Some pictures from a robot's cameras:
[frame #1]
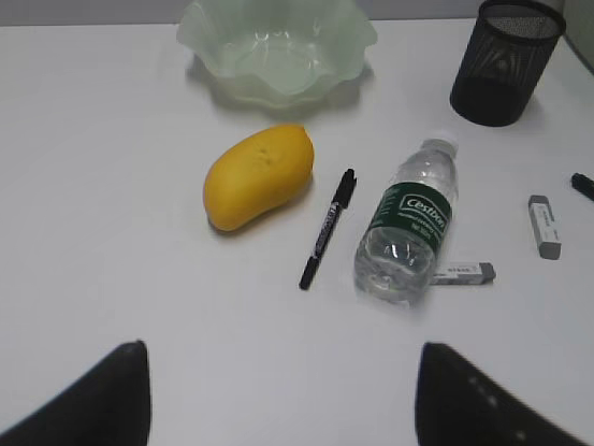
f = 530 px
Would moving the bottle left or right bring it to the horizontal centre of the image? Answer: Left
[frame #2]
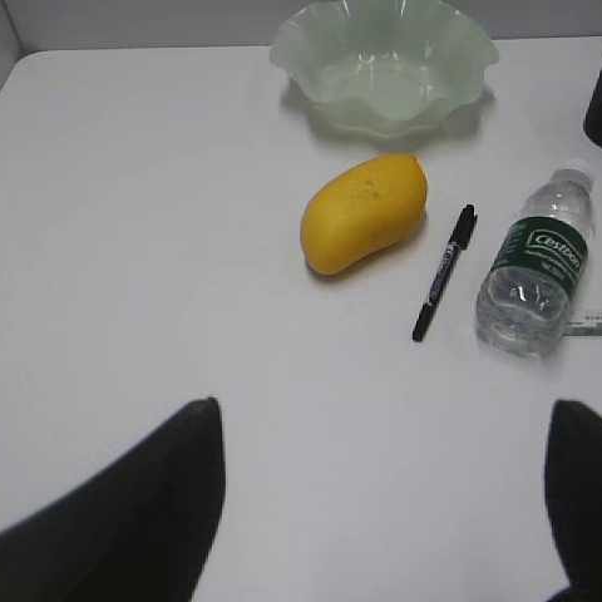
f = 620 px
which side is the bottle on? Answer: Right
